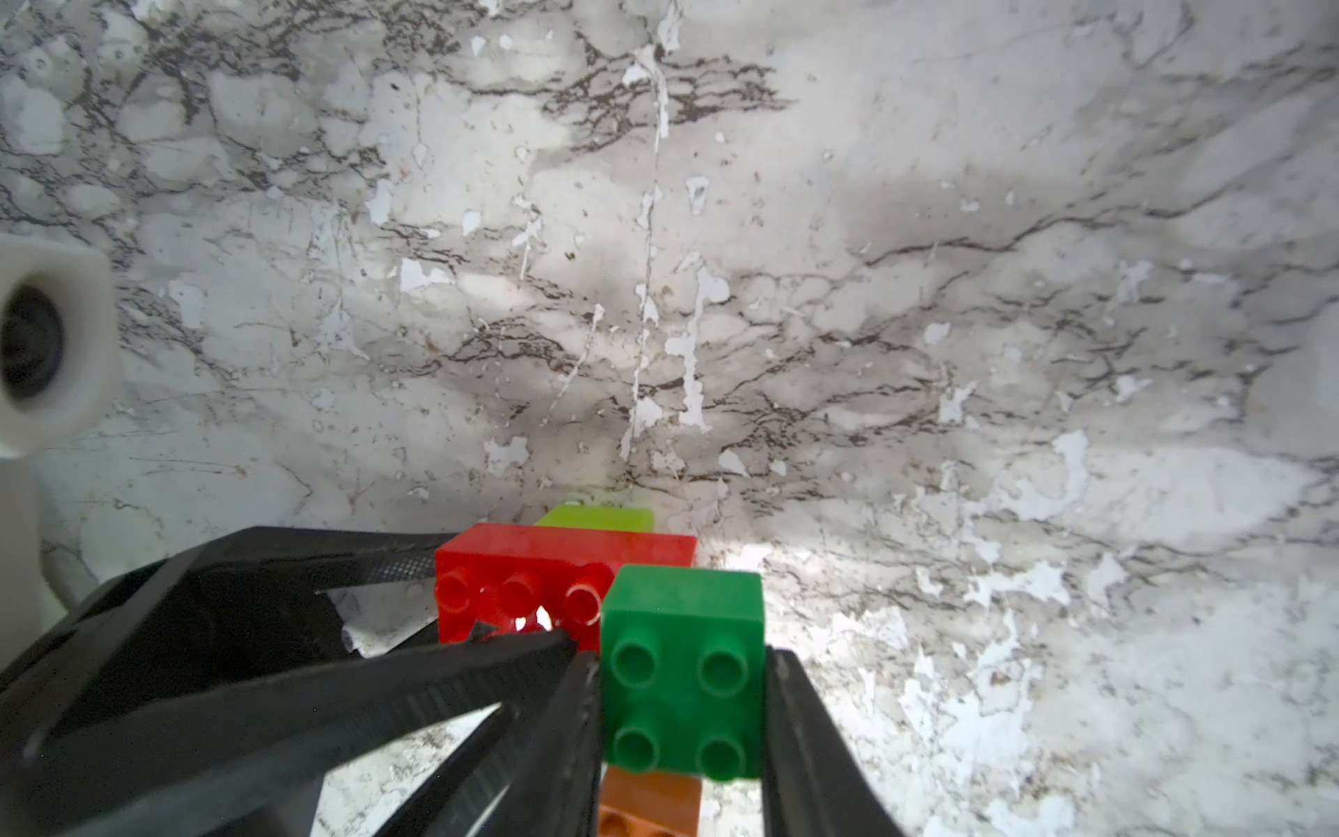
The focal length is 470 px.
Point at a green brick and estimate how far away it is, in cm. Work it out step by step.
Location: (681, 629)
Opposite edges: (601, 670), (762, 676)
Span in pixels = sqrt((762 - 601)^2 + (676 - 670)^2) = 161 px
Physical span: about 3.0 cm
Distance from the camera = focal length * physical span / span in pixels = 470 * 3.0 / 161 = 8.8 cm
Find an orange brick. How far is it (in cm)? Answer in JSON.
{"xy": [648, 806], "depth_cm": 14.0}
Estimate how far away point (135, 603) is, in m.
0.102
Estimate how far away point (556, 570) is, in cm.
11.1
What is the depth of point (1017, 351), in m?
0.126
